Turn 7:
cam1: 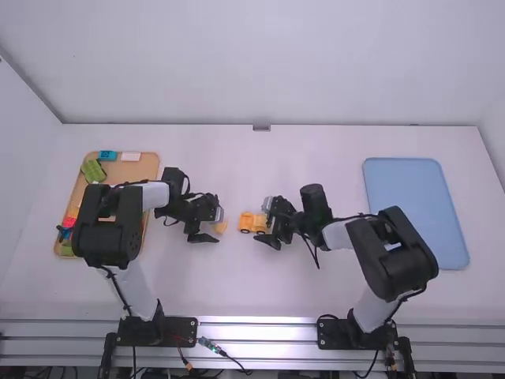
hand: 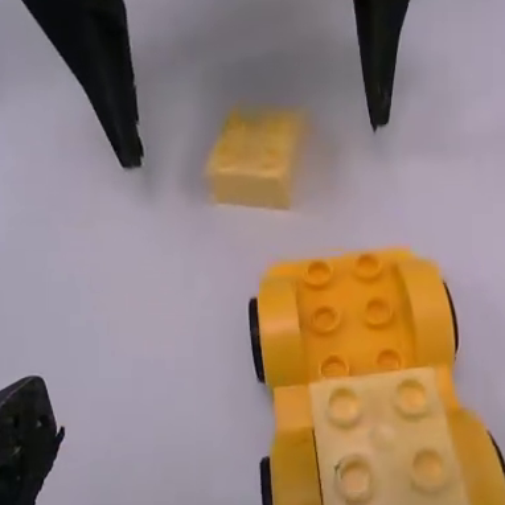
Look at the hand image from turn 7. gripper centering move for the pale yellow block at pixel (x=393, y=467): Right: 0.8 in; down: 1.0 in
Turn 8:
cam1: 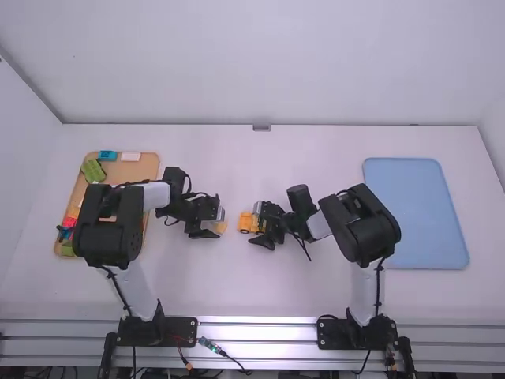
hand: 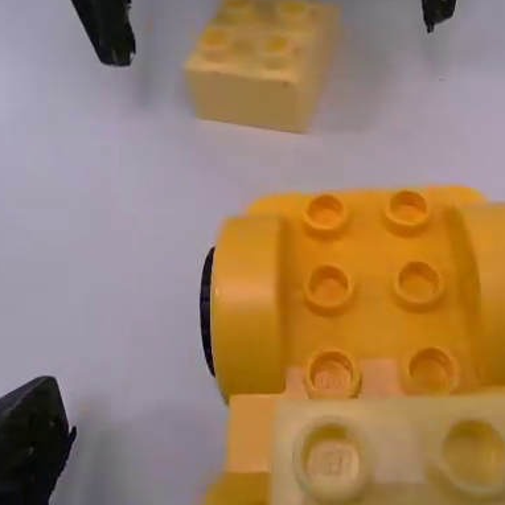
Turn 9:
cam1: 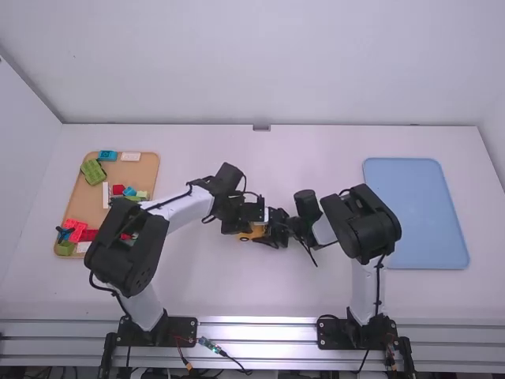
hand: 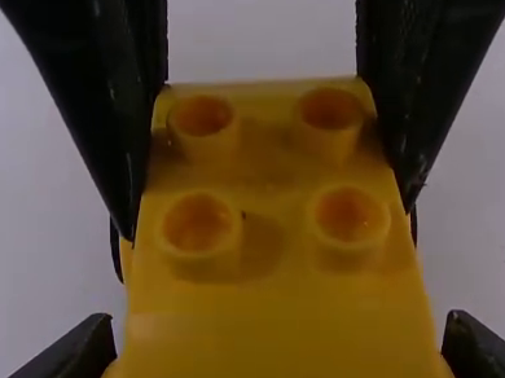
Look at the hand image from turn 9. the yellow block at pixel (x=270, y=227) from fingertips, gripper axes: Left: 0.1 in; up: 1.5 in; back: 0.8 in
